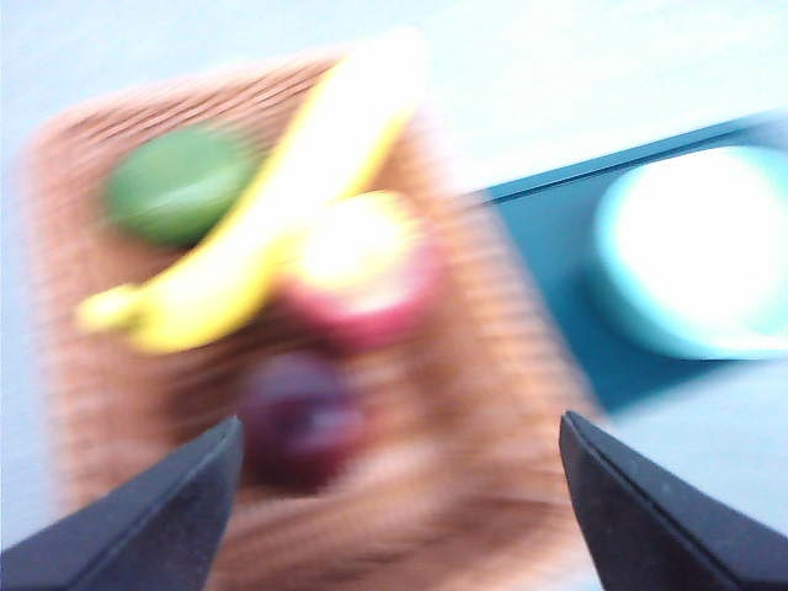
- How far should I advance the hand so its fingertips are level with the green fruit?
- 0.171 metres
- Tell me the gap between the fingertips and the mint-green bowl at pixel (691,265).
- 0.267 metres
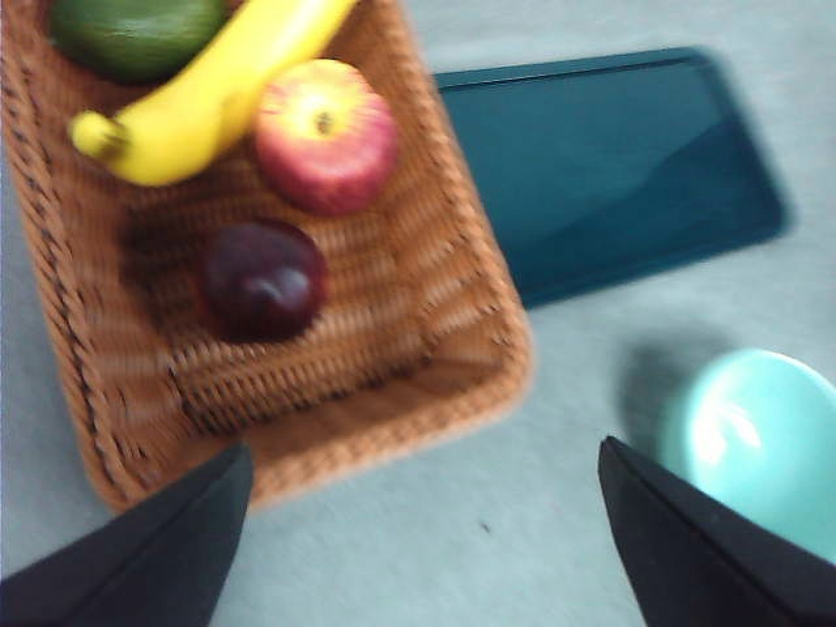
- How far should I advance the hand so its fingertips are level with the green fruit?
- 0.201 metres
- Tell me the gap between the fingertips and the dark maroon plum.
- 0.152 metres
